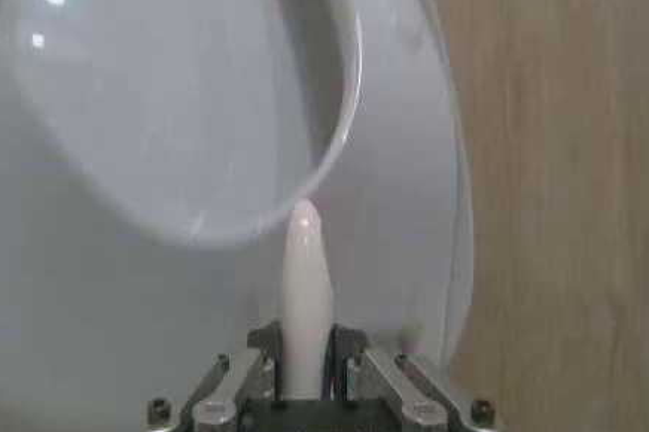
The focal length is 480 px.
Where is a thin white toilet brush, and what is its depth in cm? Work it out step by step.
Location: (302, 289)
Opposite edges: (282, 300), (334, 300)
Apparent span = 334 - 282 = 52 px
Physical span ~ 2.0 cm
Distance from the camera = focal length * physical span / apparent span = 480 * 2.0 / 52 = 18.5 cm
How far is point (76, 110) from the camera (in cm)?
24.7
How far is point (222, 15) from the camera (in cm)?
32.3
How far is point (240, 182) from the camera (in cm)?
30.2
